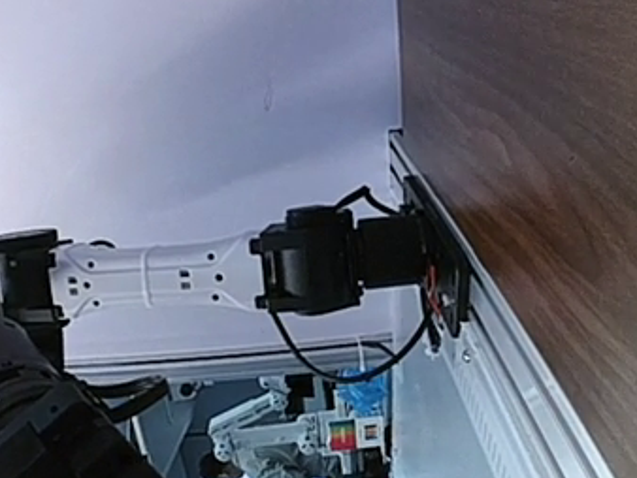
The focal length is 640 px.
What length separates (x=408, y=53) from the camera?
0.59 meters

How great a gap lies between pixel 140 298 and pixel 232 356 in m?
0.34

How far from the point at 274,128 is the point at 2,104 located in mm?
324

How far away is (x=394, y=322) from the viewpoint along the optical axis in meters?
0.83

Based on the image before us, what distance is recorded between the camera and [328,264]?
51.7cm

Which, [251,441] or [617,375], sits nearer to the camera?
[617,375]

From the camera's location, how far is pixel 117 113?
69.4cm

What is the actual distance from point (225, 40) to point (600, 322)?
0.53m

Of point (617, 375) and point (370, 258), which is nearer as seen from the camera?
point (617, 375)

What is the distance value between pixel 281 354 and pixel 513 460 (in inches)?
19.62

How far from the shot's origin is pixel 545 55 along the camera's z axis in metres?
0.28

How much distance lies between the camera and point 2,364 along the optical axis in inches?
9.34

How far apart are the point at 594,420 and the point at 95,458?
0.21 metres

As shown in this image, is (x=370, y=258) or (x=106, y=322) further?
(x=106, y=322)

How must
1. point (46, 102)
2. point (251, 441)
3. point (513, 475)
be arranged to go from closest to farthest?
point (513, 475), point (46, 102), point (251, 441)

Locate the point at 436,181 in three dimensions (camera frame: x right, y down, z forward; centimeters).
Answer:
(10.1, -4.9, 53.9)

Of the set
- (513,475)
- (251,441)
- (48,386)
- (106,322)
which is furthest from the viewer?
(251,441)

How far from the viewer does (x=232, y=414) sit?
1.43 m

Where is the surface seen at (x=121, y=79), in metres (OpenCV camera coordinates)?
(-0.219, -0.178, 0.676)

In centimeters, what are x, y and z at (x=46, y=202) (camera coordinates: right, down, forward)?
(-33.3, -4.5, 73.5)

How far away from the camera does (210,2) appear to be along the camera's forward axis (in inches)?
25.38

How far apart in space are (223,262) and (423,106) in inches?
8.79

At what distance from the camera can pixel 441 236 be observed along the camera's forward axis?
0.50 metres
